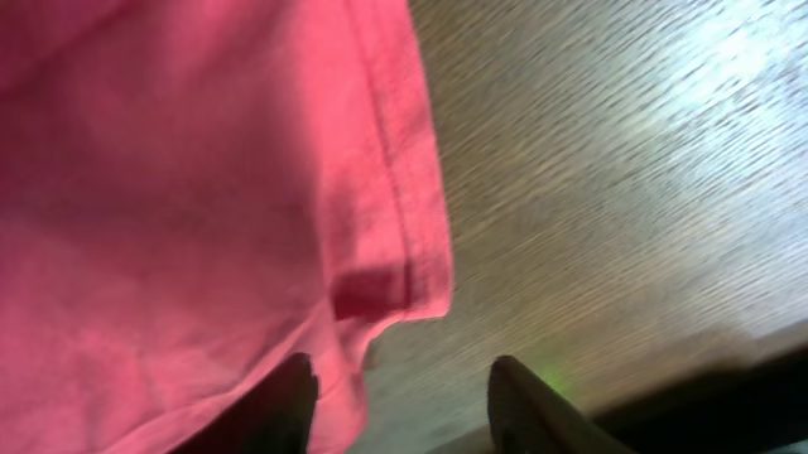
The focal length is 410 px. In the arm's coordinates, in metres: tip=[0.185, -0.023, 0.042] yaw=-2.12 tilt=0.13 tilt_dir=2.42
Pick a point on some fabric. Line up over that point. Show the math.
Fabric: pixel (225, 238)
Going straight down, the gripper lands at: (404, 248)
Offset right in the image ≈ -0.058 m
Offset up in the image ≈ 0.007 m
Image right, in the arm's axes = (cos(yaw), sin(yaw)) = (cos(-2.12), sin(-2.12)) = (-0.522, -0.853)
Image up, in the arm's axes = (-sin(yaw), cos(yaw)) = (0.853, -0.522)
Move = offset right × image right + offset up × image up = -0.058 × (-0.522, -0.853) + 0.007 × (0.853, -0.522) = (0.036, 0.046) m
New position = tip + move = (0.185, -0.023) + (0.036, 0.046) = (0.221, 0.023) m
Length of the move = √(0.036² + 0.046²) = 0.058 m
Lined up before moving (within 0.02 m)? 0.058 ≥ 0.02, so no
